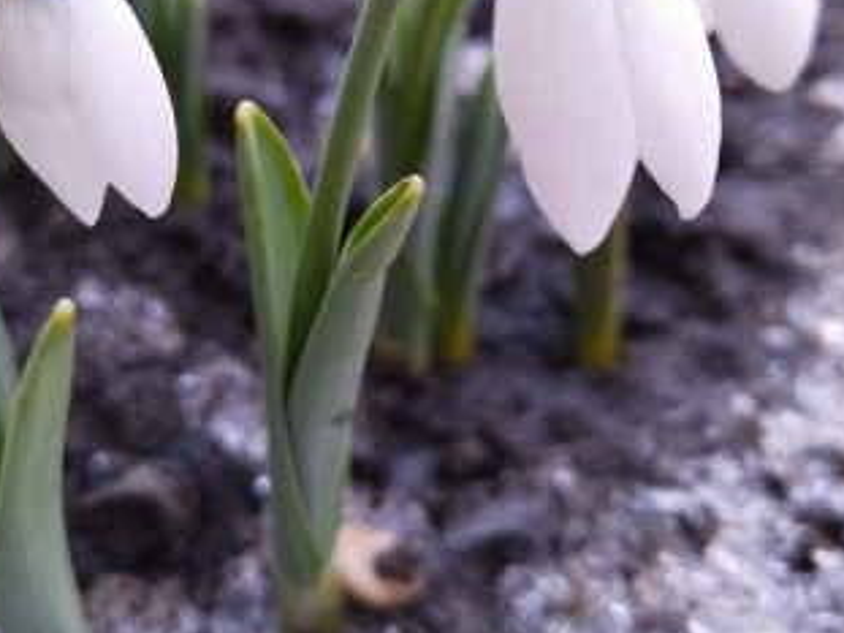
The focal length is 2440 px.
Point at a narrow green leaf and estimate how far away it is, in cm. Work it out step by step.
Location: (275, 297)
Edge pixels: (259, 107), (297, 580)
Size in pixels = sqrt((297 - 259)**2 + (580 - 107)**2) = 475 px
Physical size ~ 3.5 cm
Distance from the camera = focal length * physical size / size in pixels = 2440 * 3.5 / 475 = 18.0 cm
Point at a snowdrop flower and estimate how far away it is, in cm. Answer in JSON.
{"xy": [598, 31], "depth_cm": 14.8}
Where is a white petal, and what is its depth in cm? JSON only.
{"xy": [565, 66], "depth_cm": 14.9}
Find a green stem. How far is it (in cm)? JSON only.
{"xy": [386, 17], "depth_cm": 16.4}
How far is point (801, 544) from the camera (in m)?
0.215
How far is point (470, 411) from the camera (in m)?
0.233
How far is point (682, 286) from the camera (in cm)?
25.4
